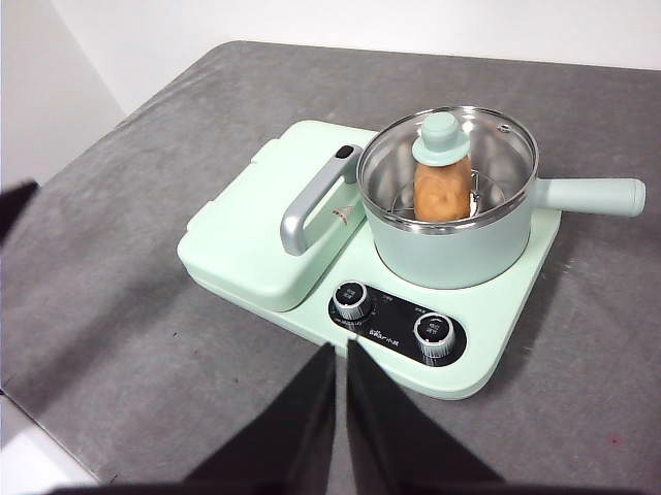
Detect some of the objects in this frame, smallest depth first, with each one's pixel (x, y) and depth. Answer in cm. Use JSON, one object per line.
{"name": "brown bread", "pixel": [442, 193], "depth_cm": 40.3}
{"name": "mint green pot", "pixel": [504, 155], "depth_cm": 41.6}
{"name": "glass pot lid", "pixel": [503, 155], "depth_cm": 41.7}
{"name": "mint green electric cooker", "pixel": [319, 238], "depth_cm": 46.9}

